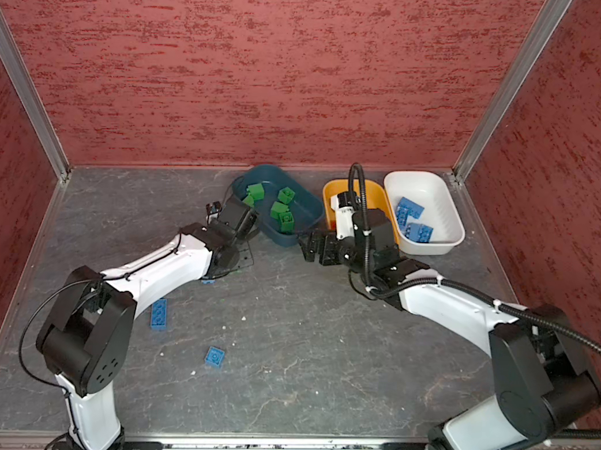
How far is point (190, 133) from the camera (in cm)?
117.6
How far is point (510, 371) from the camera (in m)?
0.467
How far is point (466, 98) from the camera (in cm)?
108.0
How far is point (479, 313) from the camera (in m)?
0.521
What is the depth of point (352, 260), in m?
0.770
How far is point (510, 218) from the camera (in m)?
1.057
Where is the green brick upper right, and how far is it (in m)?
(279, 210), 1.106 m
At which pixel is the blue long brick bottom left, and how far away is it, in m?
(214, 356), 0.875 m
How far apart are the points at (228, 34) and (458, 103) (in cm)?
62.6
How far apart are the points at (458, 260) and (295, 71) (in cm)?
62.3
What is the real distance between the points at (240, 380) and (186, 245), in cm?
38.2
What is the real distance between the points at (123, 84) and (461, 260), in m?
0.957
